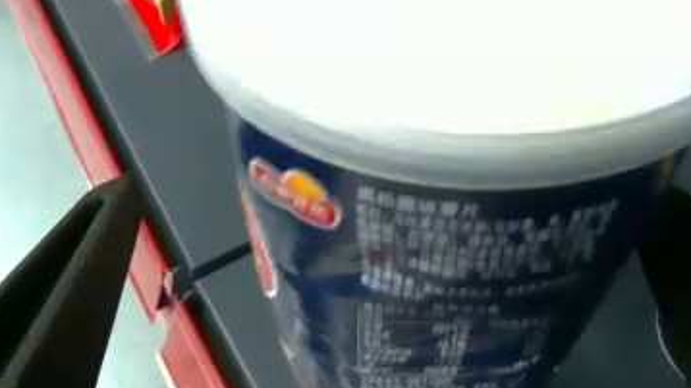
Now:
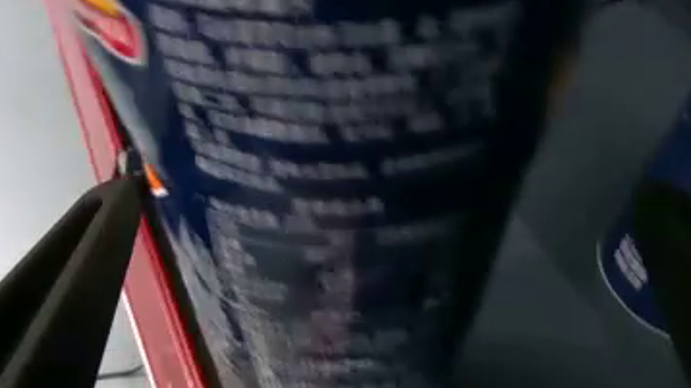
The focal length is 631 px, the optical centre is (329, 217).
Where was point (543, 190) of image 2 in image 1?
hidden
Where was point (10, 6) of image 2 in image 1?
out of view
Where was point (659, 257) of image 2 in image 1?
on the gripper
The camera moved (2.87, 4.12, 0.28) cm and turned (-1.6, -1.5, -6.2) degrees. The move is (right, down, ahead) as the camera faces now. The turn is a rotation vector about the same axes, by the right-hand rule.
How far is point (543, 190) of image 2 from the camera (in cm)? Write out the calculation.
In image 1: hidden, so can't triangulate
Depth by eye ≈ 28.2 cm
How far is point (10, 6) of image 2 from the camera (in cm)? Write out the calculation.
In image 1: out of view, so can't triangulate
Depth by eye ≈ 180.0 cm
